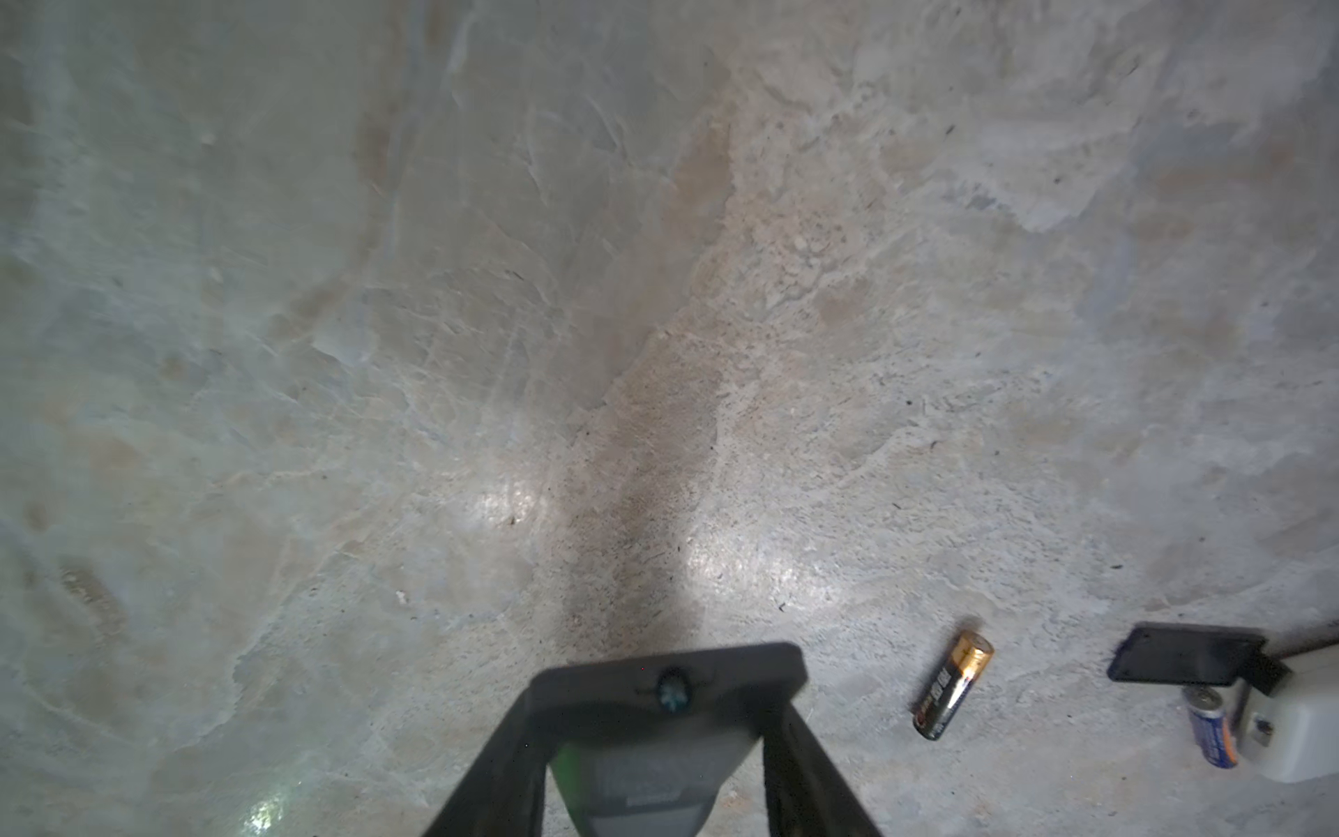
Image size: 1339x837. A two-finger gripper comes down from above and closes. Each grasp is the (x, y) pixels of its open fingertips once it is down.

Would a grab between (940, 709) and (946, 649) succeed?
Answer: No

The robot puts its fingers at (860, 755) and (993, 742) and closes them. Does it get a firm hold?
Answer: No

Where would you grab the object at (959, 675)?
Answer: [[907, 673], [978, 686]]

